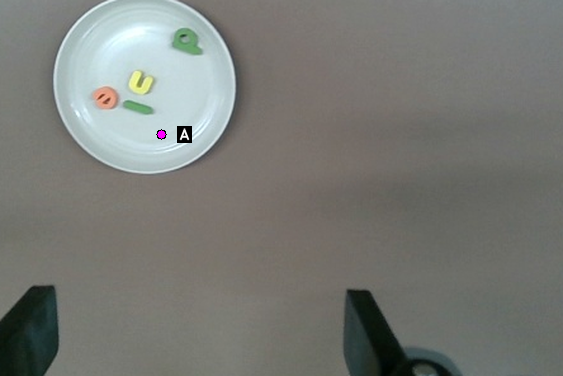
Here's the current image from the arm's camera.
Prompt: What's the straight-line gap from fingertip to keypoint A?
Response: 41.9 centimeters

